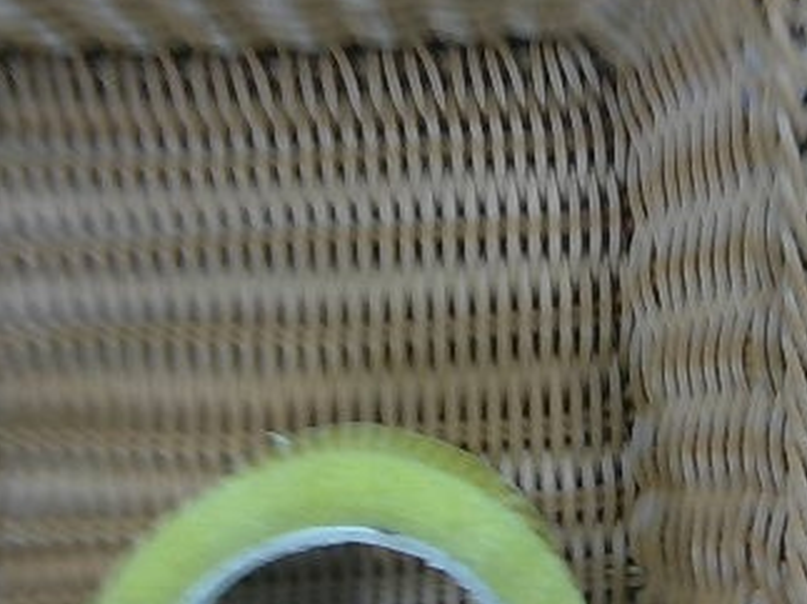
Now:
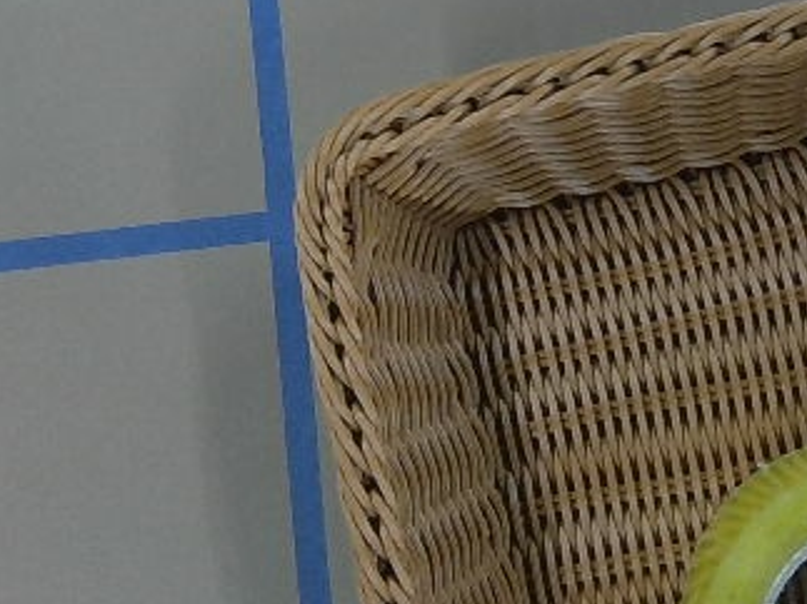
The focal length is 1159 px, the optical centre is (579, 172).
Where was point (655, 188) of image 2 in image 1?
[221, 59]
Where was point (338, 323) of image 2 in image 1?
out of view
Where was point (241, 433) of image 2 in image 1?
out of view
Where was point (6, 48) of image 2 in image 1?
out of view
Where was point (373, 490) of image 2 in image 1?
out of view
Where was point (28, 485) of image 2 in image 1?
out of view
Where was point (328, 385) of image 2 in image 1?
out of view
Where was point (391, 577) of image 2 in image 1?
out of view
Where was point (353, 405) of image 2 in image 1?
out of view
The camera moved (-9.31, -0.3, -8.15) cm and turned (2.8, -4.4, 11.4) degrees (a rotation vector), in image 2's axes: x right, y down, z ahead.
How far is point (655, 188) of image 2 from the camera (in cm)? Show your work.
Same point in image 1: (221, 59)
Lens distortion: small
Corrected for the turn = (221, 59) rotated by (-2.8, 4.4, -11.4) degrees = (307, 180)
Disparity in x = 307 - 655 = -348 px
Pixels from centre = 307 - 579 = -272 px
Depth = (focal length * move right - pixels from centre * move ahead) / disparity = (1159 * (-9.31) - (-272) * (-8.15)) / (-348) = (-10790.29 - 2216.8) / (-348) = -13007.09 / (-348) = 37.4 cm
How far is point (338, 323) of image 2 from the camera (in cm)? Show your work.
Same point in image 1: out of view, so can't triangulate
Depth by eye ≈ 31.8 cm
